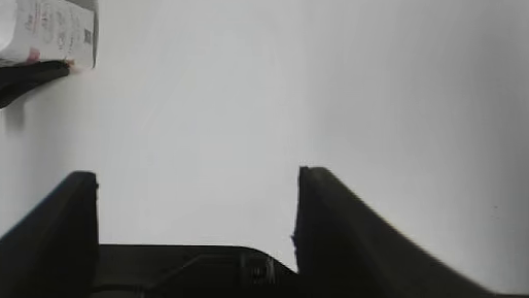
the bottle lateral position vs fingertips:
left: 12.8 cm
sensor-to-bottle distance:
34.4 cm
